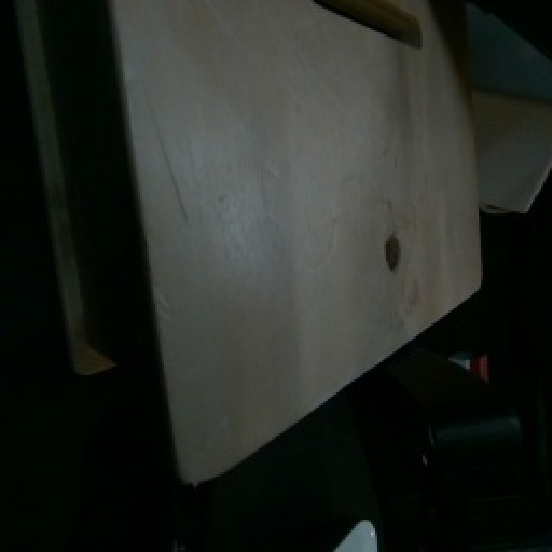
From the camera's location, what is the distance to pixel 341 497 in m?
0.243

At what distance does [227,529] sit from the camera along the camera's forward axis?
18.3cm

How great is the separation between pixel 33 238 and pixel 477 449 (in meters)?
0.147

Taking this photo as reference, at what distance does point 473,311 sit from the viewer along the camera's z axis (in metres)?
0.430

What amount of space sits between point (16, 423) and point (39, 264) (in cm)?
4.4

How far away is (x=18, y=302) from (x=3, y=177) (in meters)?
0.033

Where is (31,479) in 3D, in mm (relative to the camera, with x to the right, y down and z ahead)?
(-91, 56, 124)

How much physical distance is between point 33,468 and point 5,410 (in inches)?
0.77

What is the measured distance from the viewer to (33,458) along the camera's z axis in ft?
0.408

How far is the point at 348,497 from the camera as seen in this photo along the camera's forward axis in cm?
24.7

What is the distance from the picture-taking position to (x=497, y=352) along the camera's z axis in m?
0.483

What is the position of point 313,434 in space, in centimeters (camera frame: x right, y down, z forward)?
(2.4, 7.8, 22.6)

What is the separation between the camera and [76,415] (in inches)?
5.28

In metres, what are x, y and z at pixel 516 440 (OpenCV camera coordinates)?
(0.051, 0.026, 0.072)

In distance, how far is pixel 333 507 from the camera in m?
0.236

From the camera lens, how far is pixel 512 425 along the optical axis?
7.2 cm
